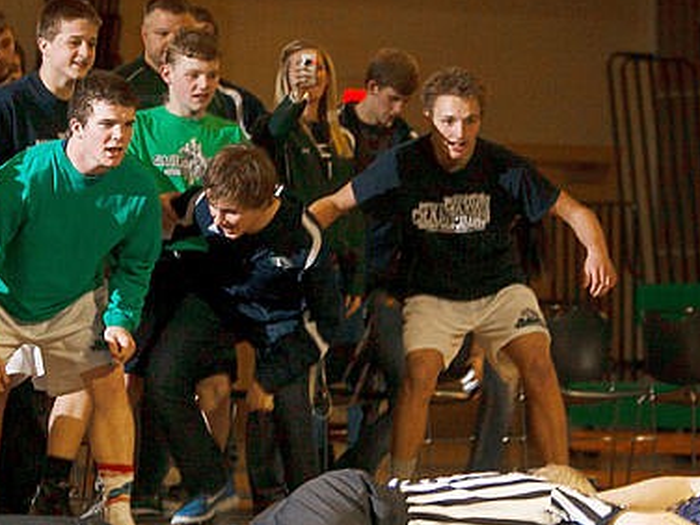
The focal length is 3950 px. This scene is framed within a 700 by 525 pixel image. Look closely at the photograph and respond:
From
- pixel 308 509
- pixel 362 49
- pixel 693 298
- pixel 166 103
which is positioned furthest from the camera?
pixel 362 49

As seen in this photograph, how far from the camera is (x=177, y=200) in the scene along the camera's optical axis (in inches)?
559

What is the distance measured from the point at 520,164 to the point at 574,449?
6.77 meters

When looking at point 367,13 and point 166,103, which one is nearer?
point 166,103

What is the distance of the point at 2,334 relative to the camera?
13.0m

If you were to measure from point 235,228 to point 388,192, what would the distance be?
1411mm

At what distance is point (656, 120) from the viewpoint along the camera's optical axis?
25253 mm

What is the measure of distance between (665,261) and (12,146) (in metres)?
11.8

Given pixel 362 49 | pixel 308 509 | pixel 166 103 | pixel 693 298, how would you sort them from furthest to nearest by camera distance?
pixel 362 49, pixel 693 298, pixel 166 103, pixel 308 509

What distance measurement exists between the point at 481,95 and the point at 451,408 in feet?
29.7

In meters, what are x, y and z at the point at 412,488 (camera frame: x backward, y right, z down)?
(-10.41, 0.16, 0.60)

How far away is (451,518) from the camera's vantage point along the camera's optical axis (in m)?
10.3

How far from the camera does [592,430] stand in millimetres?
23177

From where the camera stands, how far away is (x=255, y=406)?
569 inches

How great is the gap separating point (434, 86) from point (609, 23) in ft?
46.3

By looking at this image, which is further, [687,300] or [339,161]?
[687,300]

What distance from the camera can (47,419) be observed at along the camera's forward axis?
1500cm

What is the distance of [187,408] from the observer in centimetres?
1390

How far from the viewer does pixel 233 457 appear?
15.8 metres

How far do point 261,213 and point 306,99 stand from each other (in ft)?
6.73

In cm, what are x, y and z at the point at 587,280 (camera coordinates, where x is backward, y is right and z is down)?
(-1484, 89, 7)

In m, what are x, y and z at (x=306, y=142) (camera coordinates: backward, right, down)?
(-16.16, -0.18, -0.49)
